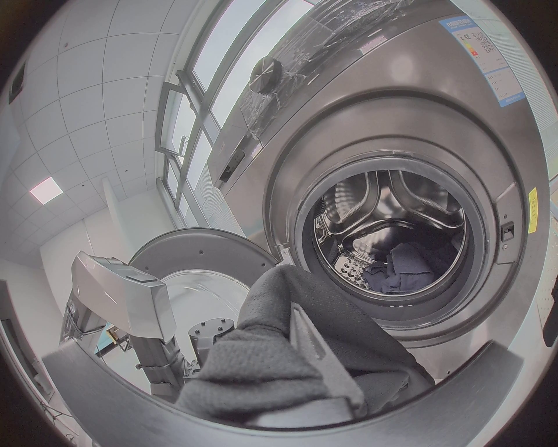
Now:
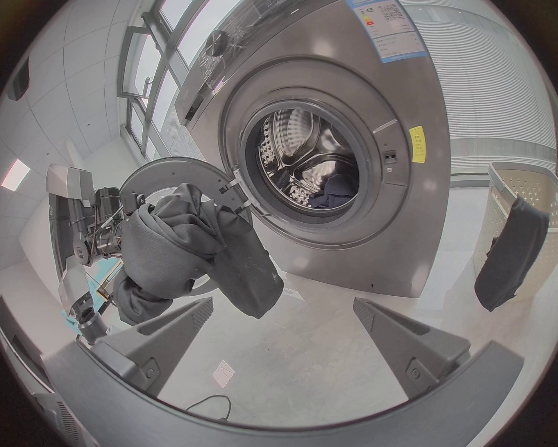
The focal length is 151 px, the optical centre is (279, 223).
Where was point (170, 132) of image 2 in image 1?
[203, 191]
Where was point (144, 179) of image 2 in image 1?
[162, 253]
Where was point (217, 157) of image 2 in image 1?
[260, 230]
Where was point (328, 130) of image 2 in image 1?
[386, 189]
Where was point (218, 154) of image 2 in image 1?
[262, 227]
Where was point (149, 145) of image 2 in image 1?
[183, 201]
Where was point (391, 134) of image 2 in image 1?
[510, 200]
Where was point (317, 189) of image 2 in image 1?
[371, 260]
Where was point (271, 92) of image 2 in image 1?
[353, 144]
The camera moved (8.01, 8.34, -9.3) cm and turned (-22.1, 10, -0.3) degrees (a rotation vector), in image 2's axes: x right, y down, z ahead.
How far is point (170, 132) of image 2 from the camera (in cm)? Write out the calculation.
In image 1: (203, 191)
Lens distortion: too large to triangulate
Depth: about 170.1 cm
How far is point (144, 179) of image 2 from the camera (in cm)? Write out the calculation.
In image 1: (162, 253)
Lens distortion: too large to triangulate
Depth: about 30.7 cm
